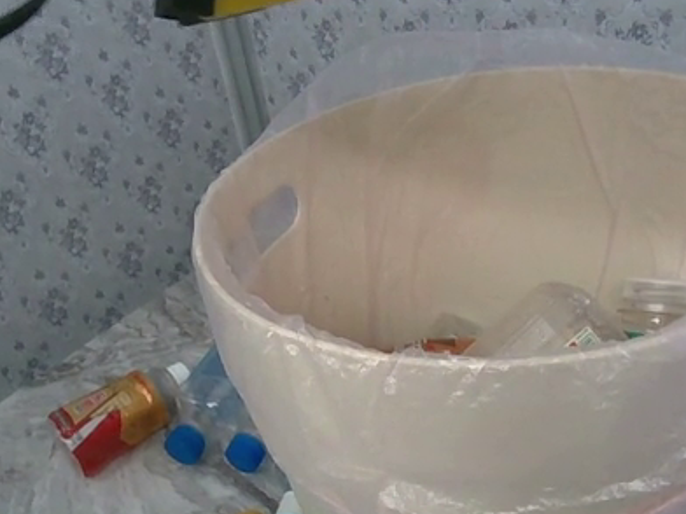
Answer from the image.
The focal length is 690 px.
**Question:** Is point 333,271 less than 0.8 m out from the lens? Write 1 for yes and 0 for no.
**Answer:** 1

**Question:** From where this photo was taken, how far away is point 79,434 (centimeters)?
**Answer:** 55.8 cm or so.

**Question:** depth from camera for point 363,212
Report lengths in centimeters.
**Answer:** It's about 43.5 cm away.

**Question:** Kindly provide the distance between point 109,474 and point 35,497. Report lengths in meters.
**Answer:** 0.068 m or so.

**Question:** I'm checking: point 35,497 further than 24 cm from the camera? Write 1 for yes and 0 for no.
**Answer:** 1

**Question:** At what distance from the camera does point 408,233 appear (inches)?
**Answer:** I'd say 17.9 in.

